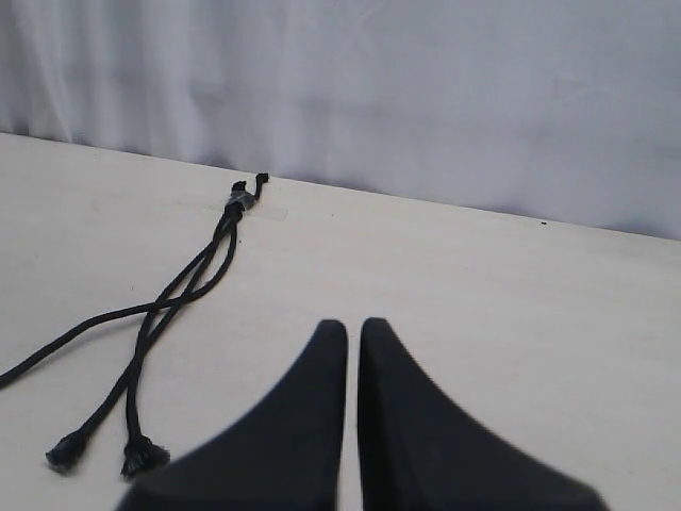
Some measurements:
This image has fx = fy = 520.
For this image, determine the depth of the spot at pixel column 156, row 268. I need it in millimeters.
about 517 mm
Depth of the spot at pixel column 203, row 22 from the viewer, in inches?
about 26.7 in
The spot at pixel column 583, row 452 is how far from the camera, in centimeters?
about 36.4 cm
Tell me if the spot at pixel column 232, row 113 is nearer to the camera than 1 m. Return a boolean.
true
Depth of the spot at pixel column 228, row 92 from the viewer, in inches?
about 28.1 in
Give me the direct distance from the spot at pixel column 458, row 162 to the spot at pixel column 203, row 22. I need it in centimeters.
about 37.4 cm
